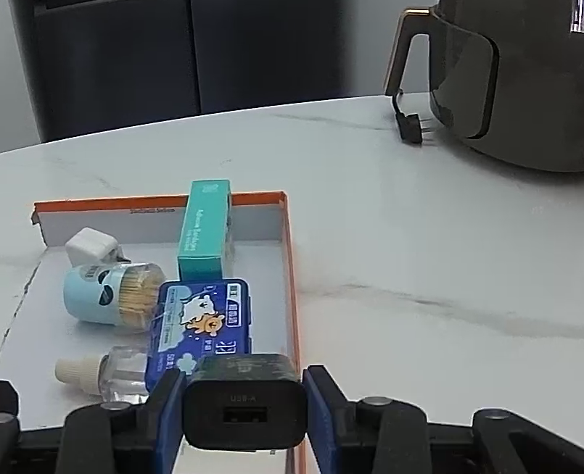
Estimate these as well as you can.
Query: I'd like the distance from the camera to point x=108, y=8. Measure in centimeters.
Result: 125.4 cm
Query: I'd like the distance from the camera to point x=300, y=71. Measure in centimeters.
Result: 152.5 cm
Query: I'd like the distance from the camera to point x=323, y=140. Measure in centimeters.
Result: 65.1 cm
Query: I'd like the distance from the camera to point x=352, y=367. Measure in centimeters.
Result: 37.0 cm
